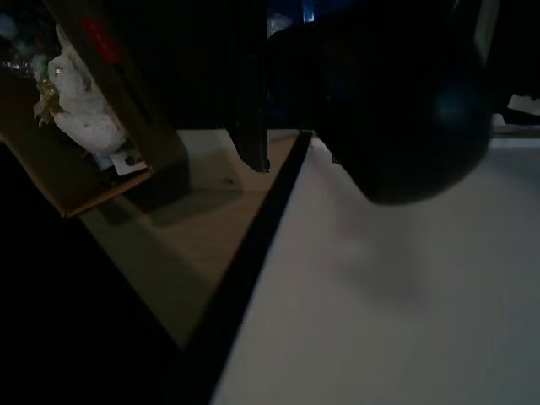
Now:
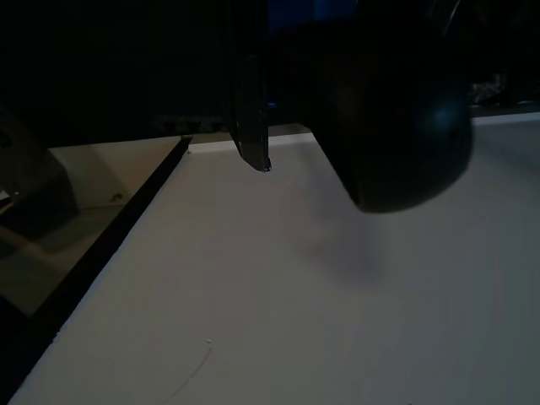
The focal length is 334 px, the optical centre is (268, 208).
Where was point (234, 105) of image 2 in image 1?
on the gripper
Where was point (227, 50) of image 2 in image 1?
on the gripper
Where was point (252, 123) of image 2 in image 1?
on the gripper
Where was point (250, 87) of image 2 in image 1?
on the gripper
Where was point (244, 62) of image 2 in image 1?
on the gripper
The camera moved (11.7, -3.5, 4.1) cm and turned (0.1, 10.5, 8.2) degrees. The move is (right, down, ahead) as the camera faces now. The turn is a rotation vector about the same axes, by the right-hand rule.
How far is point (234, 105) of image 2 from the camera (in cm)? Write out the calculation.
Same point in image 1: it moves with the camera, so can't triangulate
Estimated depth ≈ 9.1 cm
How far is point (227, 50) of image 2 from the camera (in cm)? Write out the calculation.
Same point in image 1: it moves with the camera, so can't triangulate
Estimated depth ≈ 7.9 cm
